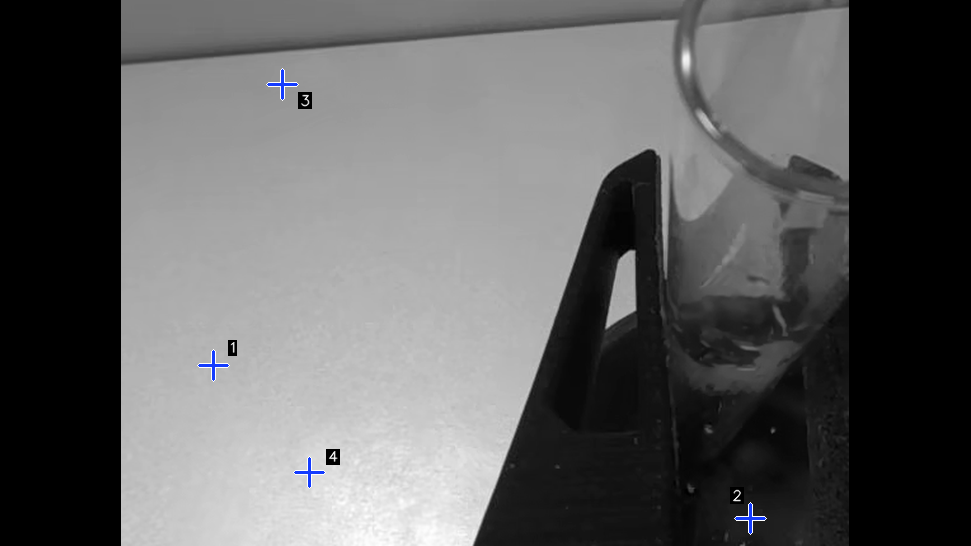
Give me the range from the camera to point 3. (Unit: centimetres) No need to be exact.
About 35 cm.

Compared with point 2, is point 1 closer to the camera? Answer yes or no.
No.

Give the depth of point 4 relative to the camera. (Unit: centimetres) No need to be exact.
About 29 cm.

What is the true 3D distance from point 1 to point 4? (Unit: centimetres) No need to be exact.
About 6 cm.

